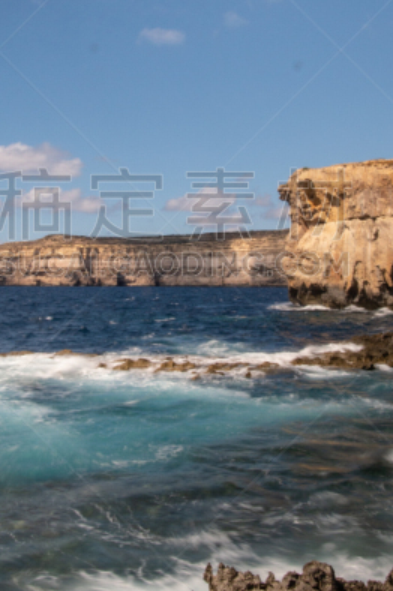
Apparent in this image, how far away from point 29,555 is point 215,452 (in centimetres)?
393

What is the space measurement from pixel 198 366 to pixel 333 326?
13776 mm

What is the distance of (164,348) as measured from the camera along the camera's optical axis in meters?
23.3

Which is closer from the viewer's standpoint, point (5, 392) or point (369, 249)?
point (5, 392)

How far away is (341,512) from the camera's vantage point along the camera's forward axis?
23.2ft

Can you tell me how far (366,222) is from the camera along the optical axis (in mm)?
36013

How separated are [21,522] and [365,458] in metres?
4.99

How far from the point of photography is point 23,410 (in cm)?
1256

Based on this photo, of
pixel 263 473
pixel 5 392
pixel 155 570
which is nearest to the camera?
pixel 155 570

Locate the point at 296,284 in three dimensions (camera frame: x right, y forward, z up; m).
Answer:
(7.30, 43.15, 0.96)

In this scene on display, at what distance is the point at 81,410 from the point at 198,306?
1595 inches

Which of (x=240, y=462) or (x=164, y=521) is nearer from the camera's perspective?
(x=164, y=521)

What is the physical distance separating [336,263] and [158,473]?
32437 mm

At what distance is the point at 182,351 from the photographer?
22078 millimetres

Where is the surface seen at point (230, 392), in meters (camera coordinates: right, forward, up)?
(0.77, 13.99, -2.21)

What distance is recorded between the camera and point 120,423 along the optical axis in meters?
11.4

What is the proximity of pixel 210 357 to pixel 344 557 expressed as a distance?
14.2m

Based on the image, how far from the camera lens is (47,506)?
740cm

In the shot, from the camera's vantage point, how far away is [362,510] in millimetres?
7118

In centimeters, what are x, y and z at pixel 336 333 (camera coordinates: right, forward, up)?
(618, 2632, -160)

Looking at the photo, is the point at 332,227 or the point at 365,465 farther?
the point at 332,227

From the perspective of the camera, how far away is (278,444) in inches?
386

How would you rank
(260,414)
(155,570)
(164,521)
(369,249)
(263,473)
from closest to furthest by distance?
(155,570), (164,521), (263,473), (260,414), (369,249)
